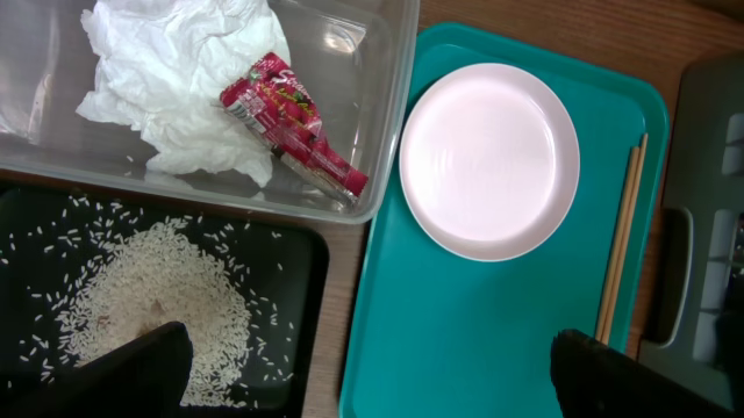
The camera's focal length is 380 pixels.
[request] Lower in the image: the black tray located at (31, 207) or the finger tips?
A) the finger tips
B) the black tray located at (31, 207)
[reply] A) the finger tips
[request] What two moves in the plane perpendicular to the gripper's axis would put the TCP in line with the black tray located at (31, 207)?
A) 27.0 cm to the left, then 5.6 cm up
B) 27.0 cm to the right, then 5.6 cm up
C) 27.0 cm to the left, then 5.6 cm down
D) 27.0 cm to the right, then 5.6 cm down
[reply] C) 27.0 cm to the left, then 5.6 cm down
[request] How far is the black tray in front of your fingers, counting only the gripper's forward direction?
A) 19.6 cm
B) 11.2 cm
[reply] A) 19.6 cm
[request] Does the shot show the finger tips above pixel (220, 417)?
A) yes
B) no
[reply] A) yes
